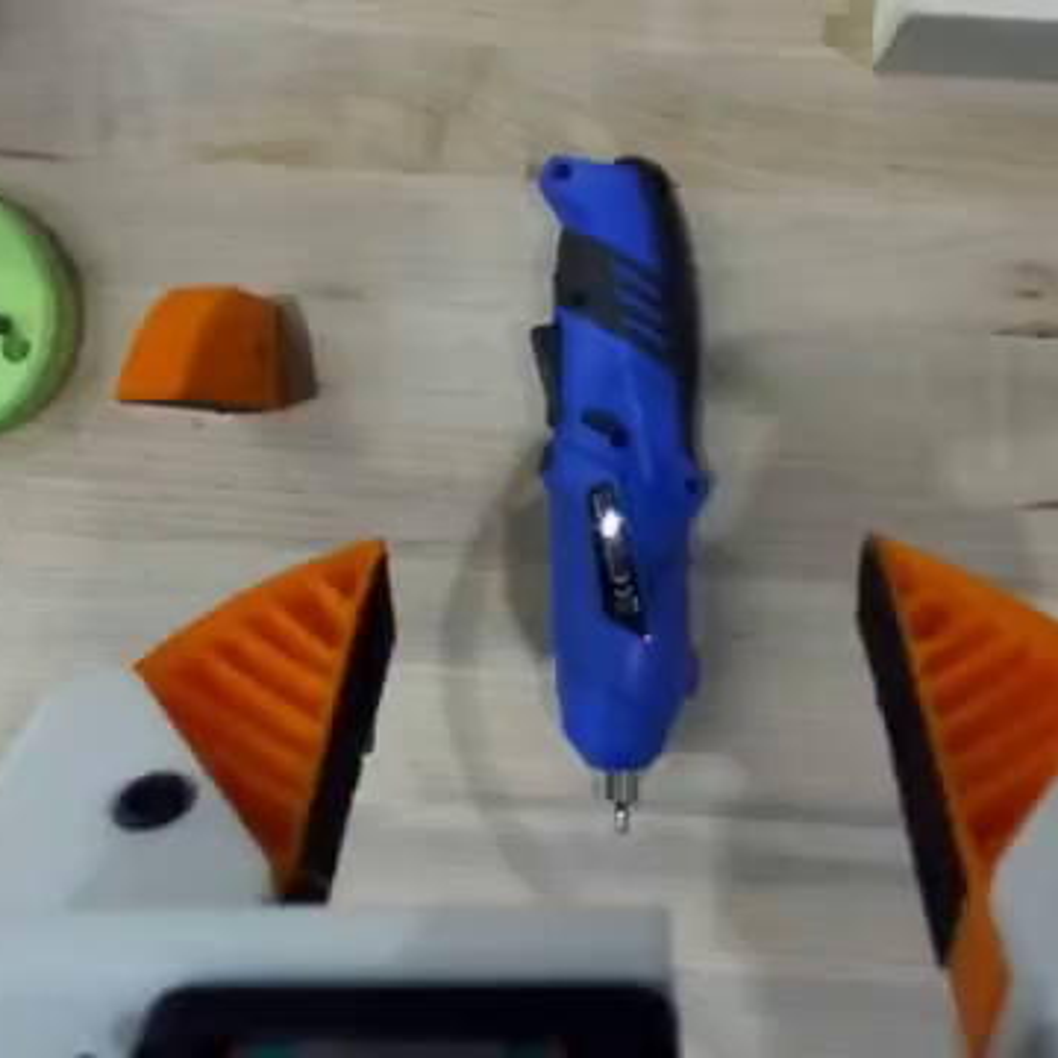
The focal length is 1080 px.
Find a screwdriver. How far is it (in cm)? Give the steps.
Location: (615, 483)
Edge pixels: (607, 160), (638, 770)
Size in pixels = √((638 − 607)² + (770 − 160)²) = 611 px
Physical size ≈ 19.9 cm
Distance from the camera = focal length × physical size / size in pixels = 1080 × 19.9 / 611 = 35.2 cm
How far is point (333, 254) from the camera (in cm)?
38.4
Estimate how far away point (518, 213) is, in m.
0.38
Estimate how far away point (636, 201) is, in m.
0.35
